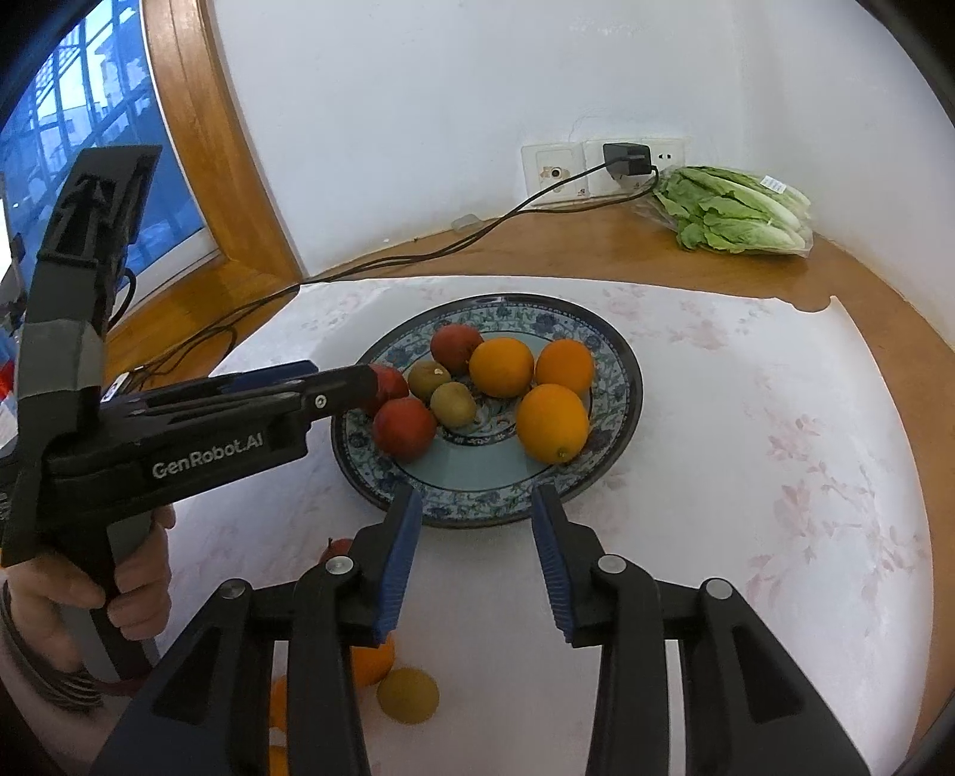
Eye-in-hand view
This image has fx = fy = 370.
**With x increasing to the right across the image, is the x-coordinate of the yellow fruit located at (x=552, y=416) less than that of the red apple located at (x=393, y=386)?**
no

**Scanning the photo from left to right, which object comes up first: the yellow fruit located at (x=552, y=416) or the red apple?**
the red apple

